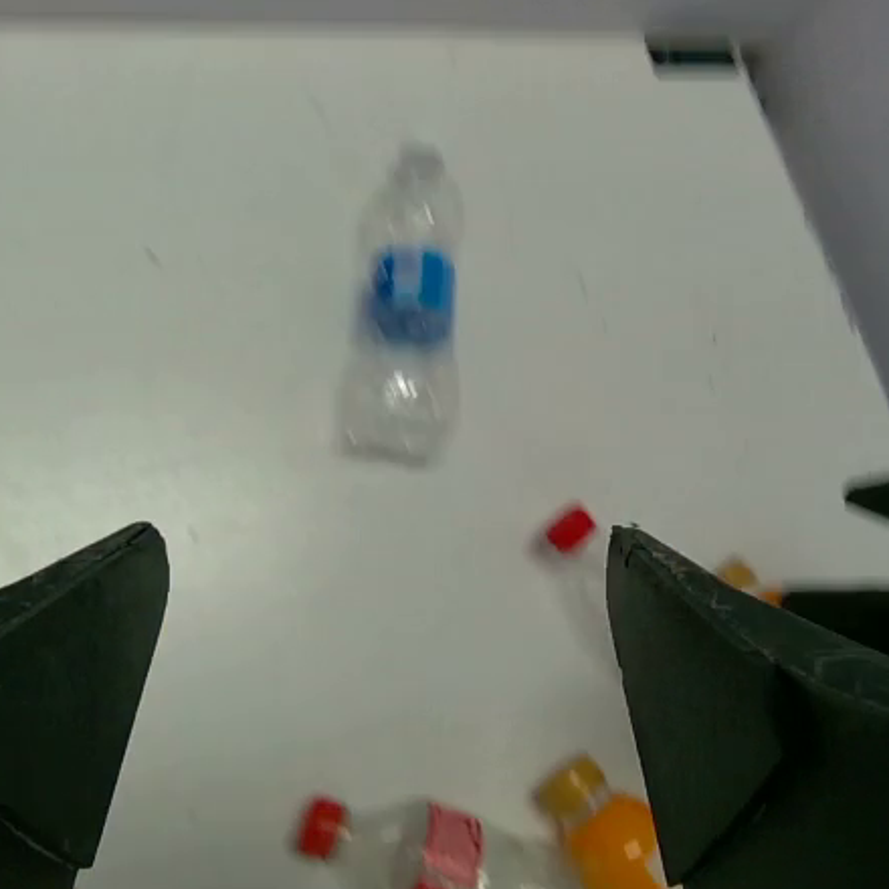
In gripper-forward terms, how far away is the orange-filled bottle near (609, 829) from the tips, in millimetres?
around 39 millimetres
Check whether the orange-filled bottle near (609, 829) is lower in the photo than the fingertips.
yes
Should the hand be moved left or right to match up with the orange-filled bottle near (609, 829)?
right
